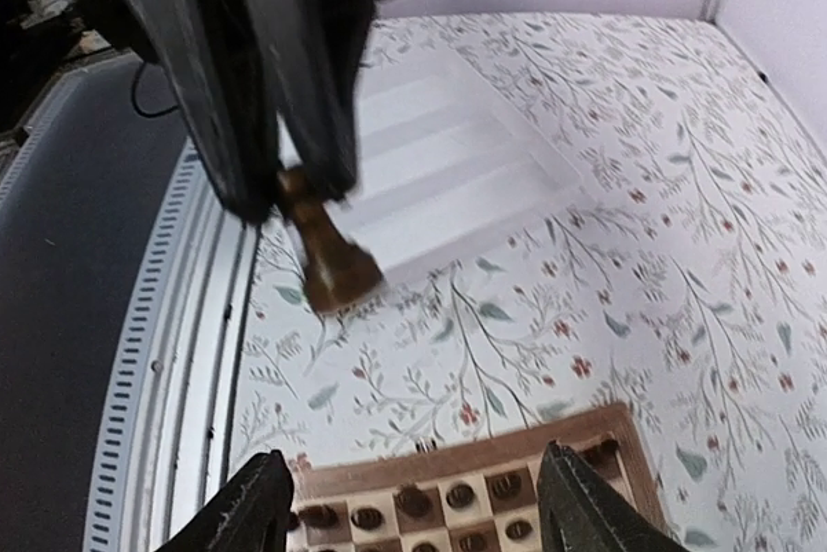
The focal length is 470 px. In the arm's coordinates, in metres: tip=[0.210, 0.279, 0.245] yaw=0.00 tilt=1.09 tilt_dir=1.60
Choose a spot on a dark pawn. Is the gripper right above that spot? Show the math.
Dark pawn: at (410, 499)
Going straight down, the gripper lands at: (432, 515)
Error right in the picture ~ -0.014 m
Error up in the picture ~ 0.012 m
Picture right, in the arm's axes = (cos(yaw), sin(yaw)) = (cos(0.00), sin(0.00)) = (1.000, 0.000)
Picture up, in the arm's axes = (-sin(yaw), cos(yaw)) = (0.000, 1.000)
Move = error right * picture right + error up * picture up = -0.014 * (1.000, 0.000) + 0.012 * (0.000, 1.000) = (-0.014, 0.012) m
Goal = tip + move = (0.210, 0.279) + (-0.014, 0.012) = (0.196, 0.291) m
Length of the move = sqrt((-0.014)**2 + 0.012**2) = 0.018 m
Lined up (within 0.02 m)? 0.018 < 0.02, so yes
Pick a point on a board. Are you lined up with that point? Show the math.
Board: at (603, 435)
Going straight down, the gripper lands at: (432, 515)
Error right in the picture ~ 0.120 m
Error up in the picture ~ 0.044 m
Picture right, in the arm's axes = (cos(yaw), sin(yaw)) = (cos(0.00), sin(0.00)) = (1.000, 0.000)
Picture up, in the arm's axes = (-sin(yaw), cos(yaw)) = (0.000, 1.000)
Move = error right * picture right + error up * picture up = 0.120 * (1.000, 0.000) + 0.044 * (0.000, 1.000) = (0.120, 0.044) m
Goal = tip + move = (0.210, 0.279) + (0.120, 0.044) = (0.330, 0.323) m
Length of the move = sqrt(0.120**2 + 0.044**2) = 0.128 m
Lined up (within 0.02 m)? 0.128 >= 0.02, so no
